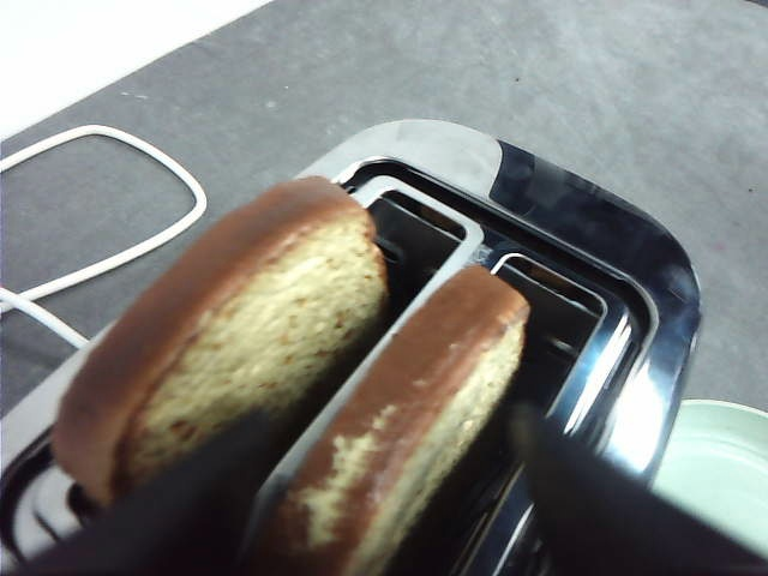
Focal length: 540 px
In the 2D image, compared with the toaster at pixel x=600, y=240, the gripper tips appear lower.
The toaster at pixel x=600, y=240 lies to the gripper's right.
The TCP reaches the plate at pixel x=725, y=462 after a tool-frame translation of 8.3 inches to the right, 6.1 inches down and 7.2 inches forward.
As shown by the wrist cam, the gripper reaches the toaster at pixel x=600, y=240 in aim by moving up.
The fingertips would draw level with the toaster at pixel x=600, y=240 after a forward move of 3.4 inches.
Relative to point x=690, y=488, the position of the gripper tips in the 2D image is higher.
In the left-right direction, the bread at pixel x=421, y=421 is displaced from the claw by 0.2 inches to the right.
